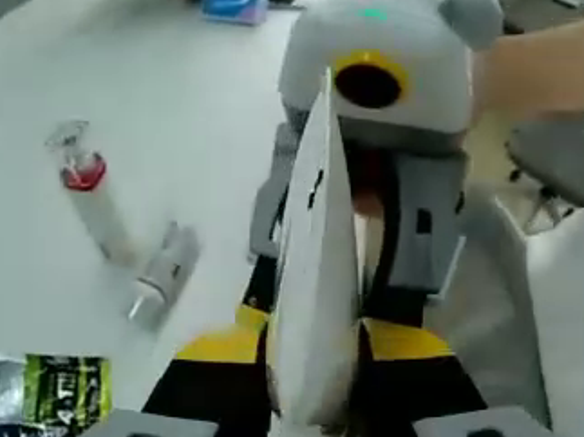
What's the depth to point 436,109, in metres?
0.128 m
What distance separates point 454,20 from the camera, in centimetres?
11.7 cm
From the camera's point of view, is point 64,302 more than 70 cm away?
No
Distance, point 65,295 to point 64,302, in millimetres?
9 mm
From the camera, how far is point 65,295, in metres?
0.353 m
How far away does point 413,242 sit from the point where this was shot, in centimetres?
15.0 cm
